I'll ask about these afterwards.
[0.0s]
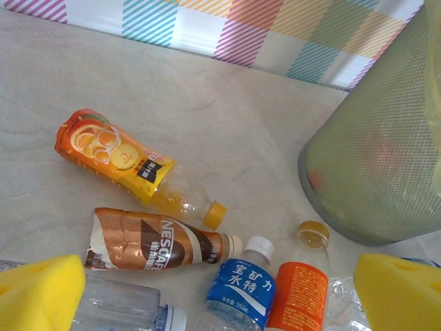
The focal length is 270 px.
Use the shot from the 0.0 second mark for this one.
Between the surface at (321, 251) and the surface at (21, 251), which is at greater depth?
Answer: the surface at (321, 251)
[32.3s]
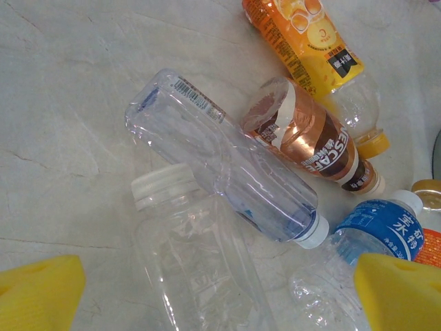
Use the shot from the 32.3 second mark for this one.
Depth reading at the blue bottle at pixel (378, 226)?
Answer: 22.5 cm
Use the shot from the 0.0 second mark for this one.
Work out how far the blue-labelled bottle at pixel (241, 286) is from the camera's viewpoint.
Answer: 25.3 cm
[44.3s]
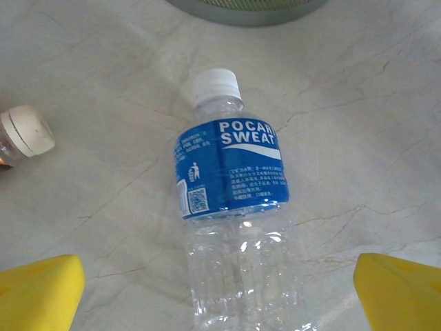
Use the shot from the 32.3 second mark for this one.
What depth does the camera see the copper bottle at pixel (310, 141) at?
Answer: 21.7 cm
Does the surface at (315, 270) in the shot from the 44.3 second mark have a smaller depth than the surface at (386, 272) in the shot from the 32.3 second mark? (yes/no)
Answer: no
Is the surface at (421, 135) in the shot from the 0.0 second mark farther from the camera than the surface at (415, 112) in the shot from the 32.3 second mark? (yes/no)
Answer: no
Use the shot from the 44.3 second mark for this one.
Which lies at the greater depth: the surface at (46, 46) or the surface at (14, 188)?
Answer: the surface at (46, 46)
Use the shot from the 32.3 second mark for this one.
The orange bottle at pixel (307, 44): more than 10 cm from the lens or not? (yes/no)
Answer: yes
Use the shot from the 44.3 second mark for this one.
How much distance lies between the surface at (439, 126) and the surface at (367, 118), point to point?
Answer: 6.0 cm
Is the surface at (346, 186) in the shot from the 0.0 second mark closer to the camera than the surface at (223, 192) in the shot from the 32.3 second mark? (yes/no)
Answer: no
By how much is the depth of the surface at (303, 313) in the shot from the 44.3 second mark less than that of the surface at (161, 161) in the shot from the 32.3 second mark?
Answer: 4.5 cm
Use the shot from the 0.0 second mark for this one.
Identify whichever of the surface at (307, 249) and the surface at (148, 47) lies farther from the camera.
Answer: the surface at (148, 47)
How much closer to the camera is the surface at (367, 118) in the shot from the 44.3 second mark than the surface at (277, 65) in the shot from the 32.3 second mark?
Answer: 7.5 cm
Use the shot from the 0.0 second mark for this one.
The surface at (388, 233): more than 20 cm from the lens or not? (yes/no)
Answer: yes
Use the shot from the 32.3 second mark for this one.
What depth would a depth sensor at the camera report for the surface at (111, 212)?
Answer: 20.0 cm
